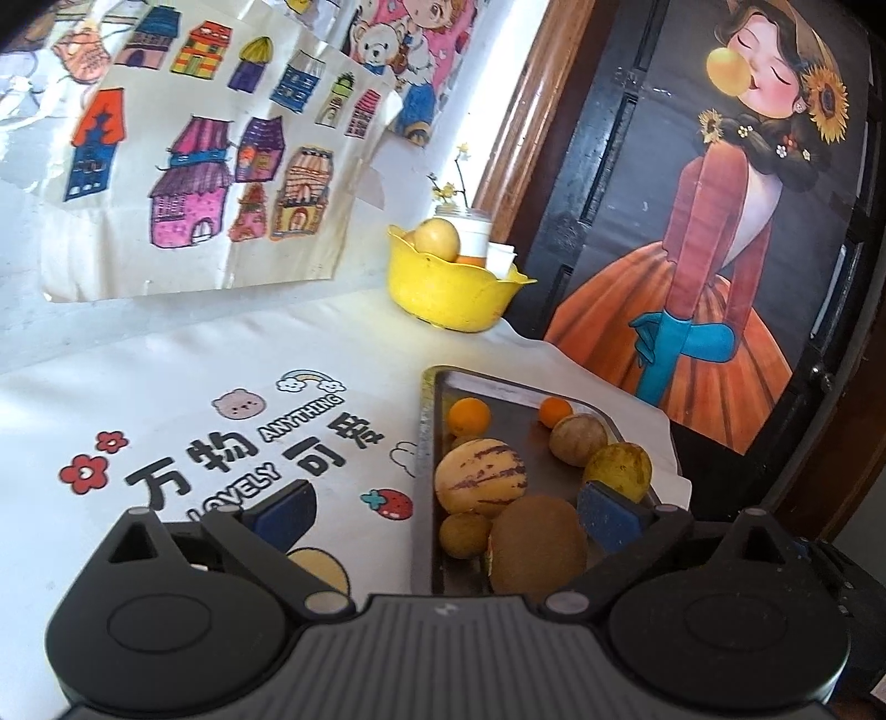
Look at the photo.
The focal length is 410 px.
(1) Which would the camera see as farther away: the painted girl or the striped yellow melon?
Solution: The painted girl
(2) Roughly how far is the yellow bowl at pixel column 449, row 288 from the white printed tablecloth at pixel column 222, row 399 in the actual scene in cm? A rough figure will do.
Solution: 31 cm
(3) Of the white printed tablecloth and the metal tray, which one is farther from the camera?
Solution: The metal tray
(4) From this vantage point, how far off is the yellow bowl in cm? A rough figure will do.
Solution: 50 cm
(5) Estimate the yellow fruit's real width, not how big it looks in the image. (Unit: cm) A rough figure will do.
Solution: 6 cm
